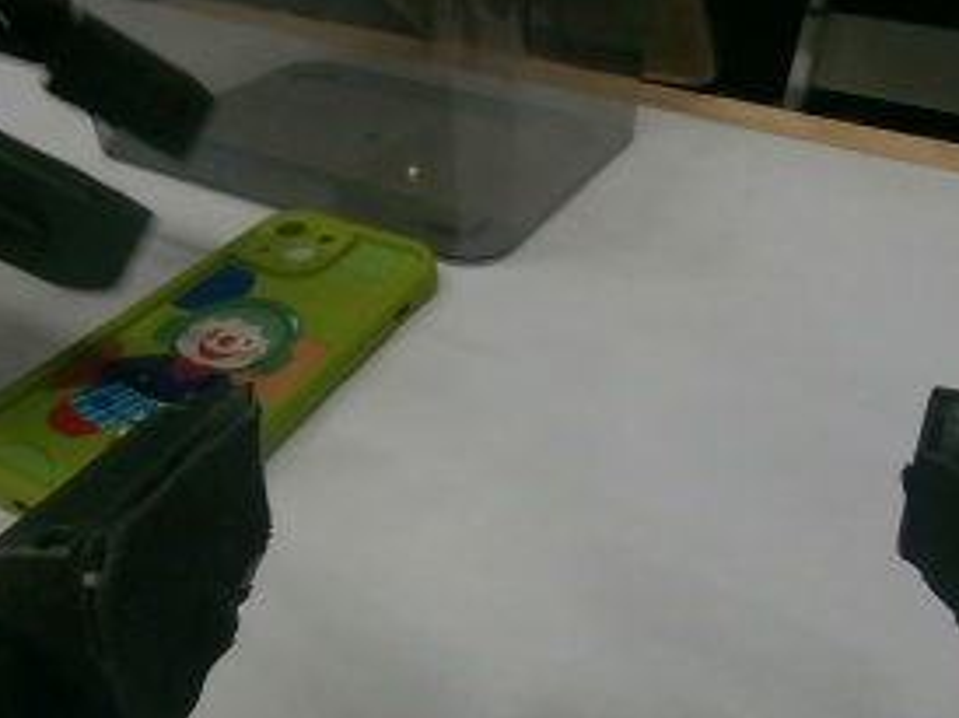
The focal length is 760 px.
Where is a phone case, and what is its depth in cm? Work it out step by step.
Position in the image: (278, 313)
Edge pixels: (4, 507), (413, 242)
Size in pixels = sqrt((413 - 4)**2 + (507 - 242)**2) = 487 px
Actual size ~ 15.2 cm
Distance = focal length * actual size / size in pixels = 760 * 15.2 / 487 = 23.7 cm
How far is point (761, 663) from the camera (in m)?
0.169
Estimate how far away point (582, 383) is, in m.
0.242
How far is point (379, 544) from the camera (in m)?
0.192
